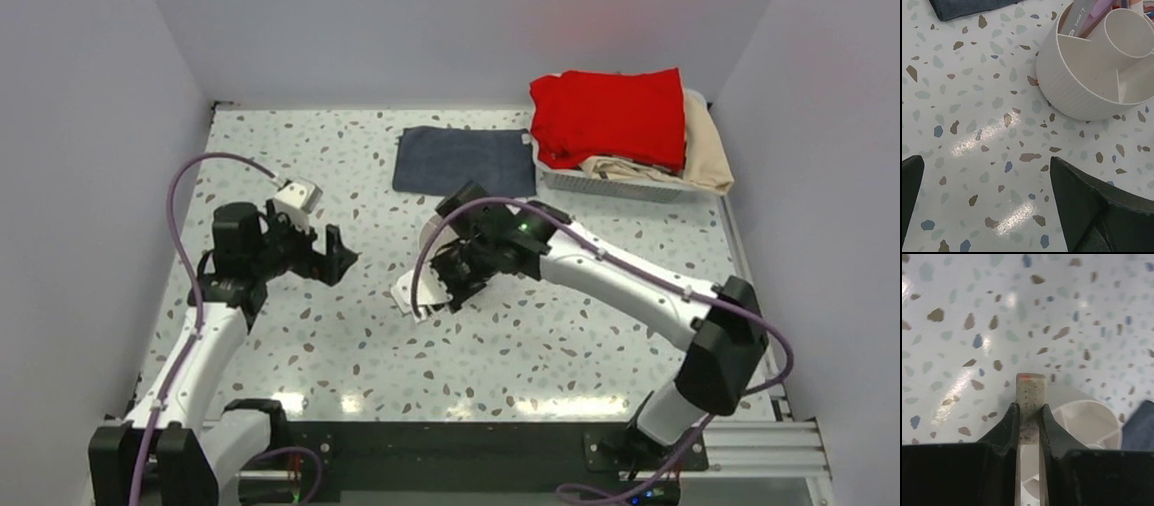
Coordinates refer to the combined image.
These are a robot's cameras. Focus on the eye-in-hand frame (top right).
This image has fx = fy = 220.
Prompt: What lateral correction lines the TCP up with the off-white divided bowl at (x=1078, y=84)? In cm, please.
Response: 9.5 cm to the right

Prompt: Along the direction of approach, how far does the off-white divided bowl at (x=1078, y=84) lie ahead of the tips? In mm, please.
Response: 107 mm

